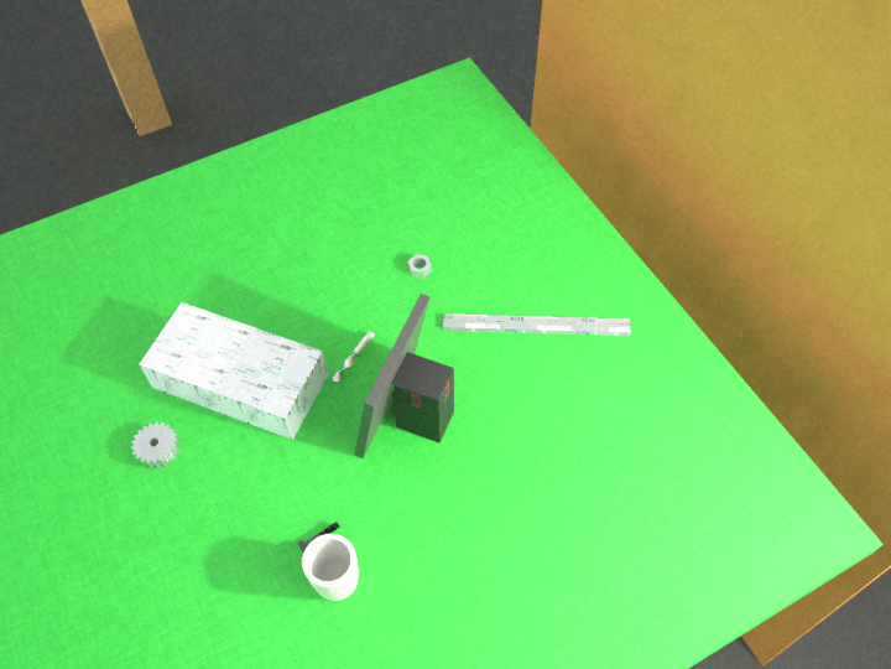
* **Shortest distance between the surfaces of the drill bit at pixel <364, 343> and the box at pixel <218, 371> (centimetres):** 0.8
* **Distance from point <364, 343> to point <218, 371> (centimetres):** 17.0
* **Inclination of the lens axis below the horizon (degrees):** 57
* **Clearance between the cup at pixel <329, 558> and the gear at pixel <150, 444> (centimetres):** 20.3
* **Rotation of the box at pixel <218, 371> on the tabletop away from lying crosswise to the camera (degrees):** 22
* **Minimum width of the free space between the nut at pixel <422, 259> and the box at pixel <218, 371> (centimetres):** 16.8
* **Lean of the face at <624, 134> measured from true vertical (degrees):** 0
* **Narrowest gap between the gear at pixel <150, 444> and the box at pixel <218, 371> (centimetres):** 4.0
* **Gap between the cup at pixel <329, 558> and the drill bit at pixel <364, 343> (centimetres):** 20.1
